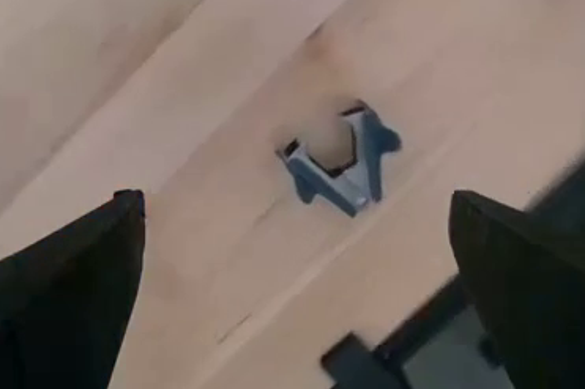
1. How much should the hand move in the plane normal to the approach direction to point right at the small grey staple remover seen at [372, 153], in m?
The alignment correction needed for the small grey staple remover seen at [372, 153] in the end effector's frame is 0.042 m to the right and 0.033 m down.
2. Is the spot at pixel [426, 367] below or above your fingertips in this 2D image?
In the 2D image, the spot at pixel [426, 367] is below the fingertips.
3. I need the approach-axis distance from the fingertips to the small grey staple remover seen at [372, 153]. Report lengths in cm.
That'd be 11.6 cm.
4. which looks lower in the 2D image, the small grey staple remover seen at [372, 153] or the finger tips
In the 2D image, the finger tips appear lower than the small grey staple remover seen at [372, 153].
